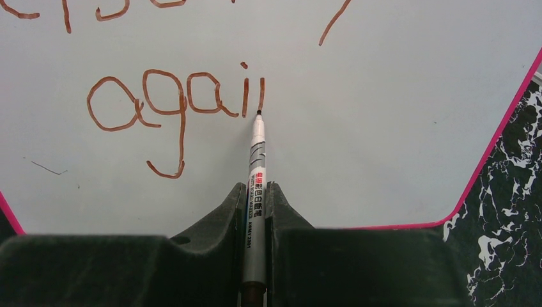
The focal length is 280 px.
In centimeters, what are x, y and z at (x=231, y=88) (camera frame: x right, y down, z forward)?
(-2.8, -4.7, 19.1)

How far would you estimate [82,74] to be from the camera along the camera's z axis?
17.3 cm

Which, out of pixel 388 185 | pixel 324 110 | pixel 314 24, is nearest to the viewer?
pixel 314 24

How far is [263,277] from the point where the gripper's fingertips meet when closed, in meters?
0.059

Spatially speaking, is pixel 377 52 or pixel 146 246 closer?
pixel 146 246

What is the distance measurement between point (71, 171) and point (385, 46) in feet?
0.805

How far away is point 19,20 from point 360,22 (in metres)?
0.201

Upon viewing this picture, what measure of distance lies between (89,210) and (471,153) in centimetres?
33.8

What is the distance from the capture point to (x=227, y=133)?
8.21 inches

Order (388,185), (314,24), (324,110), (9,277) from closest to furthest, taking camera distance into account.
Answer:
(9,277)
(314,24)
(324,110)
(388,185)

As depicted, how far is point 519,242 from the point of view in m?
0.340

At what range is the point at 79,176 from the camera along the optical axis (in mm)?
211

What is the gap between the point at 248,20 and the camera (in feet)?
0.555

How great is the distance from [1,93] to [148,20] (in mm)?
106

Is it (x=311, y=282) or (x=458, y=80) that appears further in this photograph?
(x=458, y=80)

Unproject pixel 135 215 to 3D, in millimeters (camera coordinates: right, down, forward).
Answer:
(-118, 51, 239)

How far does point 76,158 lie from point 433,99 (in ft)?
0.901

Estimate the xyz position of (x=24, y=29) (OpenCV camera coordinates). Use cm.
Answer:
(-14.2, -7.3, 15.7)

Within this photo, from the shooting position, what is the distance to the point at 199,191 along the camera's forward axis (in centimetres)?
23.4

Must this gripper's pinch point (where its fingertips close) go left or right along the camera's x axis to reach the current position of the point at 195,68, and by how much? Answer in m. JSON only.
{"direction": "left", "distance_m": 0.042}

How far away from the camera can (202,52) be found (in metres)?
0.176

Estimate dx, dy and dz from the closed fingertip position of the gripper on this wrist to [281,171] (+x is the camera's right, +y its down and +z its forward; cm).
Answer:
(1.6, -0.6, 8.4)

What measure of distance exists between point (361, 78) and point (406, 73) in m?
0.034

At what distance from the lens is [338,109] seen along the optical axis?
8.23 inches

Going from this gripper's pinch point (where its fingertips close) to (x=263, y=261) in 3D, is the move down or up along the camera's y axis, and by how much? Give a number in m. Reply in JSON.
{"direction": "down", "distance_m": 0.021}

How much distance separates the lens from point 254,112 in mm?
202

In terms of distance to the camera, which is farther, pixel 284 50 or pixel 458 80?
pixel 458 80
